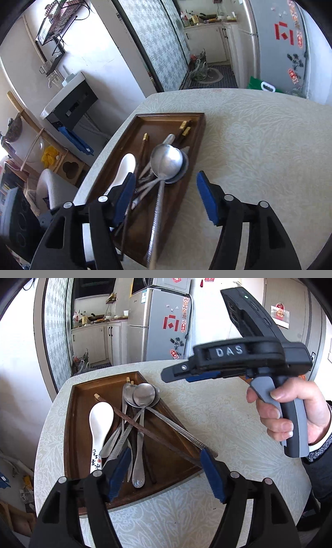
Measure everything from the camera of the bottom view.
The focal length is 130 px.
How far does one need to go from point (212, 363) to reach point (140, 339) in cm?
91.2

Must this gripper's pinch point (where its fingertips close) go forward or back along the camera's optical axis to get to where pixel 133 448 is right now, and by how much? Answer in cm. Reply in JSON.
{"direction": "forward", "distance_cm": 3.5}

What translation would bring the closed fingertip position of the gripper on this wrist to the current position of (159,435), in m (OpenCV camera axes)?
(-0.008, -0.003, 0.066)

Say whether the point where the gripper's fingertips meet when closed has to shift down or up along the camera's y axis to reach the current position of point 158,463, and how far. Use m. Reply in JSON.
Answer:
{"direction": "down", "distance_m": 0.030}

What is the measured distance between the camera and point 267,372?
0.090m

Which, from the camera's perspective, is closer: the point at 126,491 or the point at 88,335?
the point at 126,491

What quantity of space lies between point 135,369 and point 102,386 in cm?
15.1

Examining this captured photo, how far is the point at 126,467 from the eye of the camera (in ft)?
0.323

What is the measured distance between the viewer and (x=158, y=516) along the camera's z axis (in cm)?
11.5

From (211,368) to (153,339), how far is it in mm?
899

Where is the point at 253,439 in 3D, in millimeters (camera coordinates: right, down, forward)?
(183, 51, 215)

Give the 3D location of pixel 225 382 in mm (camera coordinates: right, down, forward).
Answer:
(207, -112, 395)

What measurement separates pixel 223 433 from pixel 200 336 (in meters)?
0.957

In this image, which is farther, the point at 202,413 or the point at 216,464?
the point at 202,413

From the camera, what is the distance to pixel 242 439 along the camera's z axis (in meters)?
0.214

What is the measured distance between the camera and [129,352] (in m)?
1.065

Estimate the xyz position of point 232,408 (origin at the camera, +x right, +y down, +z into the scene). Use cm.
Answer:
(17.1, -1.9, 28.9)

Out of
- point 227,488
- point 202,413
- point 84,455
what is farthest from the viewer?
point 202,413

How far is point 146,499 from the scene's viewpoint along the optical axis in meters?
0.118

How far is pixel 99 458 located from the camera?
0.138 meters

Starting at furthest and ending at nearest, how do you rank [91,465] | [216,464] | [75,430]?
[75,430], [91,465], [216,464]

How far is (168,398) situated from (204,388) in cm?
12.2

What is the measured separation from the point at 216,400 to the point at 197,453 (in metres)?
0.186

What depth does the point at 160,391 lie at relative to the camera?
306 mm

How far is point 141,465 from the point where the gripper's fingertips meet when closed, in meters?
0.038

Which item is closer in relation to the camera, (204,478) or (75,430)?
(204,478)

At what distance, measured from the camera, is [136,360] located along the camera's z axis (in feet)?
3.210
